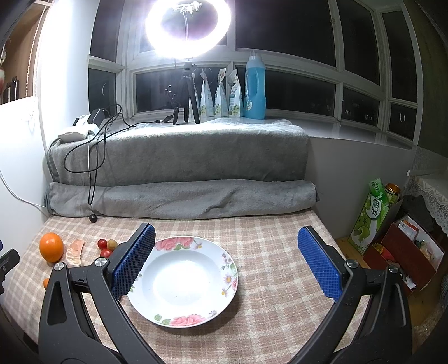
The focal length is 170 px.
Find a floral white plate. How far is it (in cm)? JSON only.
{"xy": [187, 281], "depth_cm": 24.1}
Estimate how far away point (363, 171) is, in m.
0.457
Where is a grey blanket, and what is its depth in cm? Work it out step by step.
Pixel: (235, 197)
Edges: (180, 182), (181, 219)
Size in the image = √((181 − 180)² + (219 − 182)²) = 37 px
Real size ≈ 8.9 cm
Distance = focal length × real size / size in the image = 170 × 8.9 / 37 = 40.9 cm
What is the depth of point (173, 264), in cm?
26.9
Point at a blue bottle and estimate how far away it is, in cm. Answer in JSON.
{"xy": [255, 69], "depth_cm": 58.5}
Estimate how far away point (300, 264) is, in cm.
27.1
